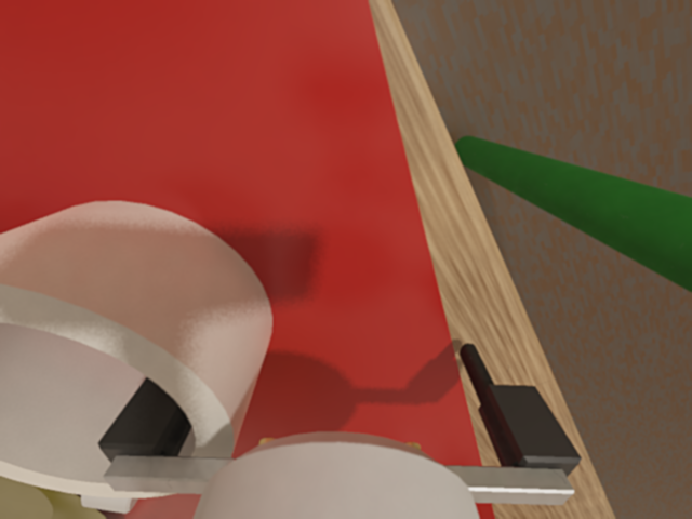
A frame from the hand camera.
range delta the surface at (467, 327) minus the surface at (14, 96) ... 4.4 cm
d(the surface at (639, 336), the surface at (438, 140)) ... 193.6 cm
depth at the surface at (438, 140) ... 8.7 cm
foreground pick, the surface at (603, 383) vs the surface at (334, 175) ... the surface at (334, 175)
